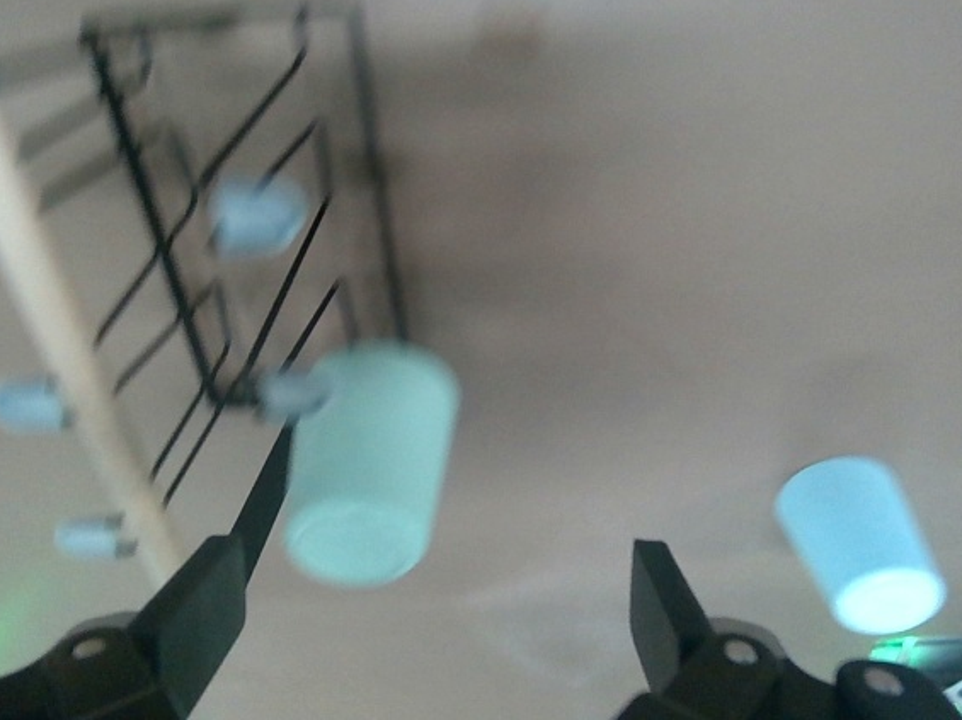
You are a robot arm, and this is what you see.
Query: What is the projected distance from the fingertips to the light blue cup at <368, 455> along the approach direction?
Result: about 4.1 in
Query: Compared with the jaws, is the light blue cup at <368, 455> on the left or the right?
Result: left
